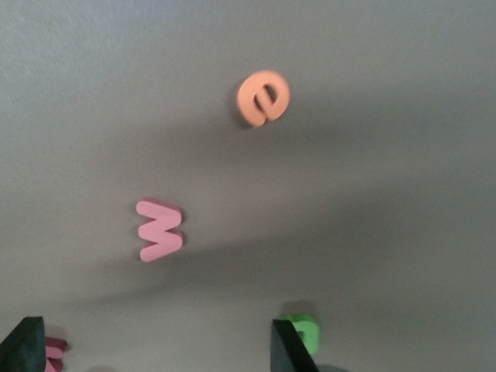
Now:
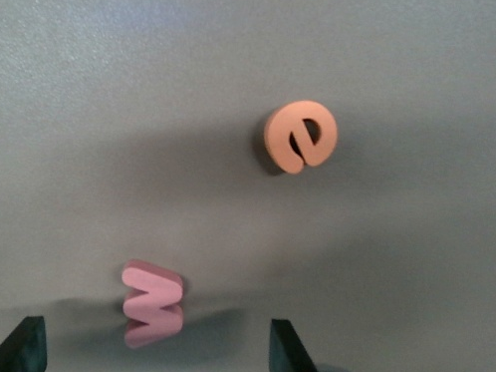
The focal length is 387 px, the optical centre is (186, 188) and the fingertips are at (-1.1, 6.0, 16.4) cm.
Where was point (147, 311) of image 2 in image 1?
[156, 233]
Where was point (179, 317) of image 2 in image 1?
[180, 238]
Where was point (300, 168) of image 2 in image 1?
[263, 121]
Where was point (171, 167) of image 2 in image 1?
[169, 126]
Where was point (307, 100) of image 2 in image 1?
[266, 70]
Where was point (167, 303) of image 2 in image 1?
[171, 227]
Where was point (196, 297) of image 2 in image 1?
[193, 224]
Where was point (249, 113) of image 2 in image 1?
[225, 83]
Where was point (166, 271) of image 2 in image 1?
[169, 204]
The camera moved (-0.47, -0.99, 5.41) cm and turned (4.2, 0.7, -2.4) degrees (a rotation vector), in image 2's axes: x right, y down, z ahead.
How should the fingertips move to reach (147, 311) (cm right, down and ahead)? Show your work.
Match in image 1: (156, 233)
Lens distortion: small
Without the rotation = (156, 233) rotated by (-4.2, -0.7, 2.4) degrees = (148, 261)
Parallax in y = 261 - 311 = -50 px
Pixels from centre = 261 - 188 = 73 px
Depth = (focal length · move down - pixels from centre · move ahead) / parallax = (387 · (-0.99) - 73 · 5.41) / (-50) = (-383.13 - 394.93) / (-50) = -778.06 / (-50) = 15.6 cm
Right of the camera = (x - centre x) · depth / focal length = (147 - 186) · 15.6 / 387 = -1.6 cm
Down from the camera = (y - centre y) · depth / focal length = (311 - 188) · 15.6 / 387 = 5.0 cm
Offset = (right, down, depth) - fingertips = (-1.6, 5.0, 15.6) - (-1.1, 6.0, 16.4) = (-0.5, -1.0, -0.8) cm
Between the fingers? maybe
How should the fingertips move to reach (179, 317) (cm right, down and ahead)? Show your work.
Match in image 1: (180, 238)
Lens distortion: small
Without the rotation = (180, 238) rotated by (-4.2, -0.7, 2.4) degrees = (172, 267)
Parallax in y = 267 - 317 = -50 px
Pixels from centre = 267 - 188 = 79 px
Depth = (focal length · move down - pixels from centre · move ahead) / parallax = (387 · (-0.99) - 79 · 5.41) / (-50) = (-383.13 - 427.39) / (-50) = -810.52 / (-50) = 16.2 cm
Right of the camera = (x - centre x) · depth / focal length = (179 - 186) · 16.2 / 387 = -0.3 cm
Down from the camera = (y - centre y) · depth / focal length = (317 - 188) · 16.2 / 387 = 5.4 cm
Offset = (right, down, depth) - fingertips = (-0.3, 5.4, 16.2) - (-1.1, 6.0, 16.4) = (0.8, -0.6, -0.2) cm
Between the fingers? yes
